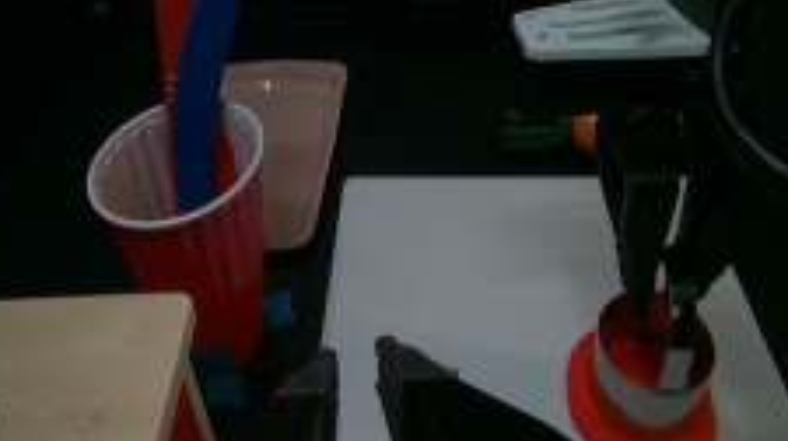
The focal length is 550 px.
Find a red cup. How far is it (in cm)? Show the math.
Position in the image: (215, 253)
Opposite edges: (118, 236), (262, 231)
Span in the image = sqrt((262 - 118)**2 + (236 - 231)**2) = 144 px
Physical span ~ 7.4 cm
Depth = focal length * physical span / span in the image = 550 * 7.4 / 144 = 28.3 cm
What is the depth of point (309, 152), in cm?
46.5
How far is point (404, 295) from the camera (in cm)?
36.2
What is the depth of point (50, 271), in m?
0.416
